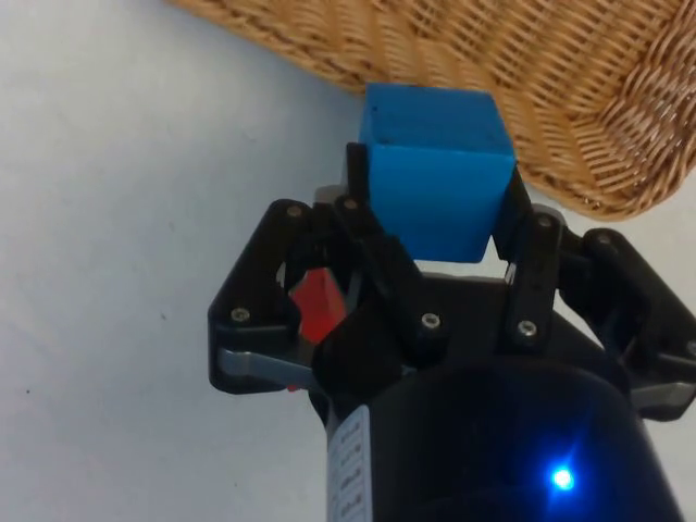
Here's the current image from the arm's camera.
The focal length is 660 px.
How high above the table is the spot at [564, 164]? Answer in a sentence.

It's 52 mm up.

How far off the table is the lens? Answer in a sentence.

It's 345 mm up.

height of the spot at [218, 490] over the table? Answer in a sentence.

It's 0 mm up.

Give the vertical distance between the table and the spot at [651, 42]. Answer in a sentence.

It's 16 mm up.

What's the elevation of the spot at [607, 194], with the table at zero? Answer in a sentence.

It's 62 mm up.

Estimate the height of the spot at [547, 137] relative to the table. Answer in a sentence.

It's 34 mm up.

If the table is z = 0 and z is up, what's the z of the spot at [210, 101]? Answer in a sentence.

It's 0 mm up.

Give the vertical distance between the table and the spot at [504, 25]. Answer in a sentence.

It's 15 mm up.

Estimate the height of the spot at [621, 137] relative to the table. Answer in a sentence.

It's 32 mm up.

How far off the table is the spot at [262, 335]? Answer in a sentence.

It's 230 mm up.

